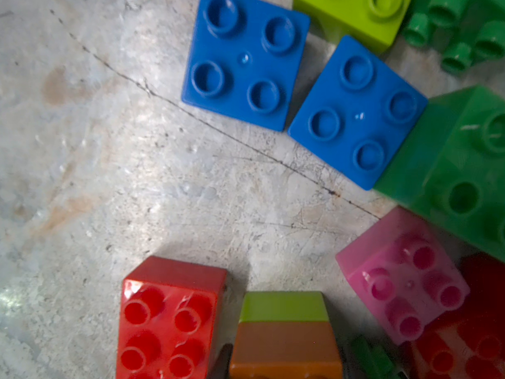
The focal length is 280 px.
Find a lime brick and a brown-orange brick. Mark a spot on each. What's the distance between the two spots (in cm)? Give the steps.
Lime brick: at (283, 306), depth ≈ 10.3 cm
Brown-orange brick: at (286, 355), depth ≈ 7.9 cm
Difference in the image plane ≈ 0.5 cm
Depth difference = 10.3 − 7.9 = 2.4 cm
Distance = √(difference in the image plane² + depth difference²) = √(0.5² + 2.4²) = 2.5 cm
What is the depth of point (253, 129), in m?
0.100
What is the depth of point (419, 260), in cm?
9.1
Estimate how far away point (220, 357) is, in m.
0.087
